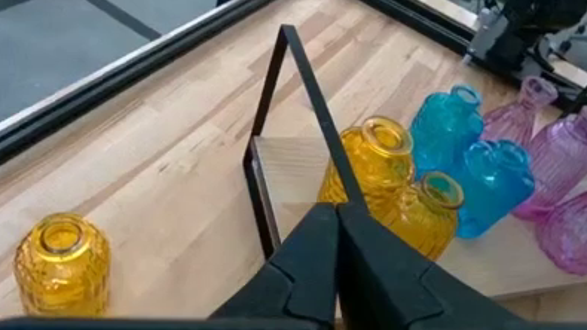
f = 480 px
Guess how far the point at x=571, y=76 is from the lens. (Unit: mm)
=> Estimated at 853 mm.
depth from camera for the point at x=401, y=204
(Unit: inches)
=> The point at x=401, y=204 sits about 14.2 in away.
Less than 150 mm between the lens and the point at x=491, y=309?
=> Yes.
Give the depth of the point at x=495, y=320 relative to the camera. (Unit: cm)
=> 5.8 cm or so.
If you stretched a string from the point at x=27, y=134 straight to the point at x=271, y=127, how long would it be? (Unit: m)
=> About 0.257 m, straight-line.
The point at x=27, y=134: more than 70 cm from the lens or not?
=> No.
